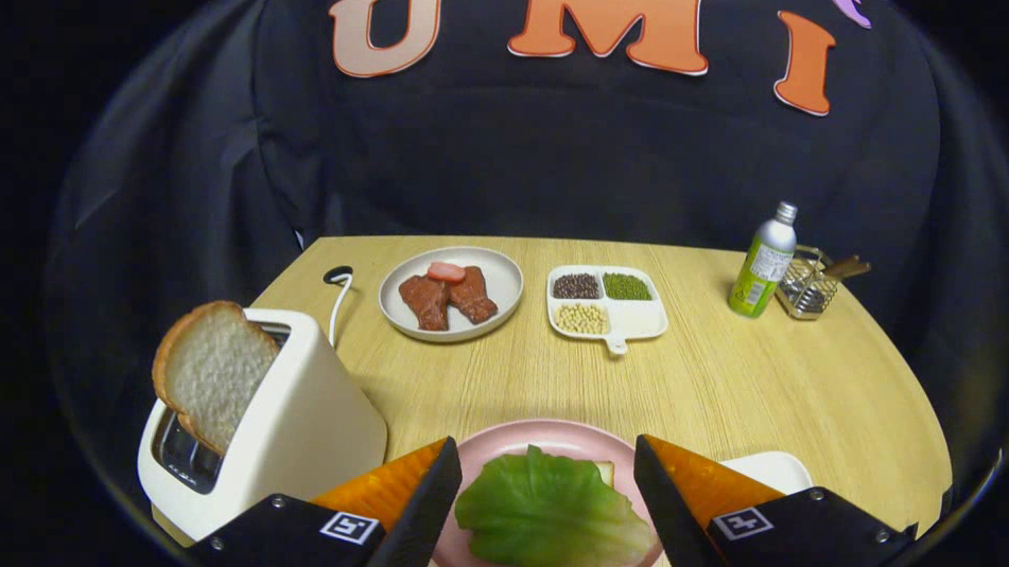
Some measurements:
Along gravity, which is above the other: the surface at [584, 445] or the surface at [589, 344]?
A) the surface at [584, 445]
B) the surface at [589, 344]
A
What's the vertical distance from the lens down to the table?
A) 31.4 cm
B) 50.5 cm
A
